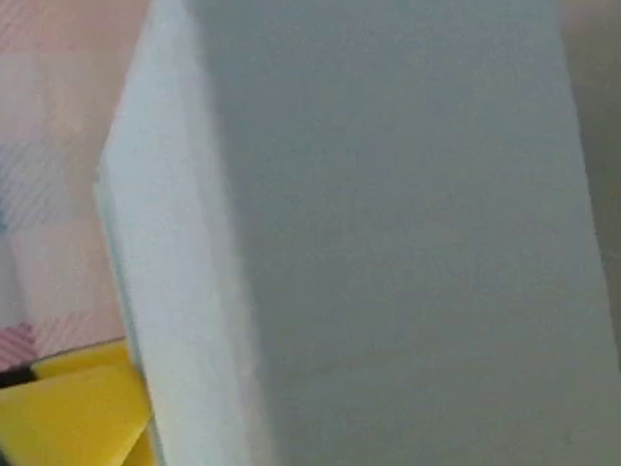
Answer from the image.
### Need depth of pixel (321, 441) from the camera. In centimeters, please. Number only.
7.0

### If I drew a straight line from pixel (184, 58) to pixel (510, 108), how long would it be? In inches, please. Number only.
1.2

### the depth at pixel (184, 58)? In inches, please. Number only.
2.8

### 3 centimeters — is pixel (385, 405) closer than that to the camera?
No

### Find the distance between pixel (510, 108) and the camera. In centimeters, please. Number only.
7.6

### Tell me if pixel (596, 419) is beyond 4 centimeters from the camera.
Yes

